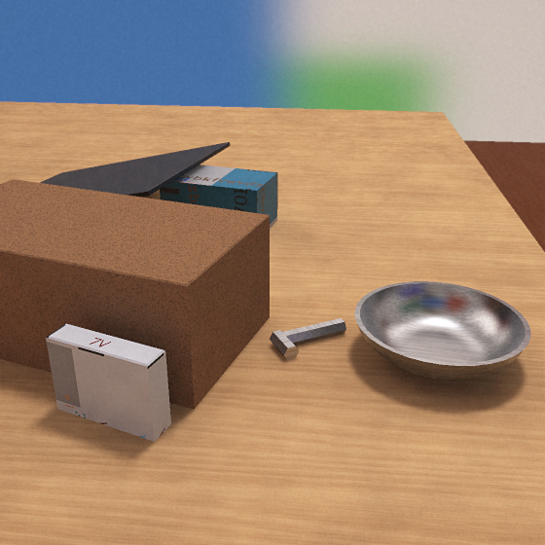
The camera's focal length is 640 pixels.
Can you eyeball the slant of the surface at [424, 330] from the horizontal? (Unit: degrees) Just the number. 2
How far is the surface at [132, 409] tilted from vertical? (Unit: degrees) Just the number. 0
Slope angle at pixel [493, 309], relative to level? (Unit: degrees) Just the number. 62
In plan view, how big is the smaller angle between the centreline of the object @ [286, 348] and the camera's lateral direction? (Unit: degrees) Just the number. 25
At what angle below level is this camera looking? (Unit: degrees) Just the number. 25
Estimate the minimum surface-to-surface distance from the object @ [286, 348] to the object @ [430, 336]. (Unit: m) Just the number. 0.014
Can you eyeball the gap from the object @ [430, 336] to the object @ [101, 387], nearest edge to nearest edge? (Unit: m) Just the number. 0.113
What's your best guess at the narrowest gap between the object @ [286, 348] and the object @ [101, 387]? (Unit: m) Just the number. 0.082
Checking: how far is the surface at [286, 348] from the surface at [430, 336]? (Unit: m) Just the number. 0.092
